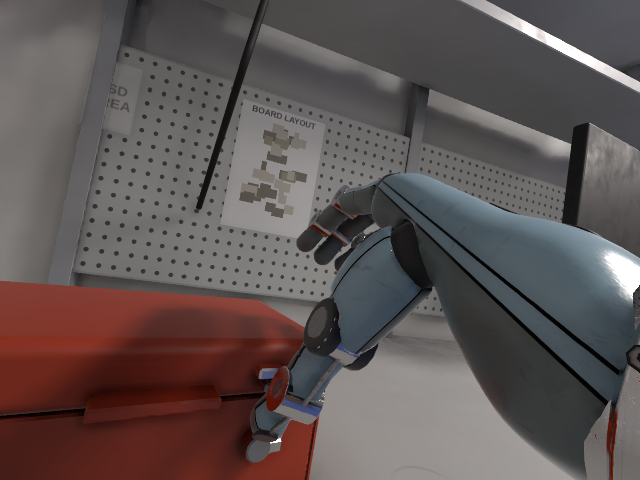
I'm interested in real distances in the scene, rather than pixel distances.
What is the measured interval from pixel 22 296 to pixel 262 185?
1.772ft

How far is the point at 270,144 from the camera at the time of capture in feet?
2.368

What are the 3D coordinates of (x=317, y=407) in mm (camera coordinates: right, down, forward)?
(-1, 70, 129)

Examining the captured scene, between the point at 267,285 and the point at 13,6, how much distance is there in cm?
74.8

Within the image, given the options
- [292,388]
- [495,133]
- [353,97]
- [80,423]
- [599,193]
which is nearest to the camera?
[292,388]

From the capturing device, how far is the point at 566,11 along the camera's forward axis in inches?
34.59

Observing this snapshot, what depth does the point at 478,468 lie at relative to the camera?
30.4 cm

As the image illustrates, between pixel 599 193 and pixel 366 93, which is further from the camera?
pixel 366 93

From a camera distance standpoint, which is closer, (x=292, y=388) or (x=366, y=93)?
(x=292, y=388)

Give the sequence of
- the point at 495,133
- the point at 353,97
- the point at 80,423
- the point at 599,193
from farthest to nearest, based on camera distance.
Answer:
the point at 495,133 → the point at 353,97 → the point at 599,193 → the point at 80,423

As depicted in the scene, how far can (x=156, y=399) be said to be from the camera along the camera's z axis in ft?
0.505

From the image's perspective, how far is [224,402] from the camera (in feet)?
0.609

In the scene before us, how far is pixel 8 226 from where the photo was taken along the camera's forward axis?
603 mm

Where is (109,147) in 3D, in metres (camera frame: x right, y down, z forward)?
(-0.424, -0.186, 0.623)

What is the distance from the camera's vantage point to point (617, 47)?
0.971 metres

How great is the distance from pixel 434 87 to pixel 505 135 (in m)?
0.335

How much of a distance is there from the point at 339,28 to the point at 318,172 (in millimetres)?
315

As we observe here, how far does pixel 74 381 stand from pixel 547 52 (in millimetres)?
910

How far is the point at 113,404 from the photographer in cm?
14.4

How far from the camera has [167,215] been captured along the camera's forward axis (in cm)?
65.5

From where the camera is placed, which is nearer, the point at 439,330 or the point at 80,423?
the point at 80,423

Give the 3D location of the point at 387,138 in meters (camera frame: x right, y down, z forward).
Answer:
(0.179, -0.269, 0.819)

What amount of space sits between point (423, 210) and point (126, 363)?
0.526 ft
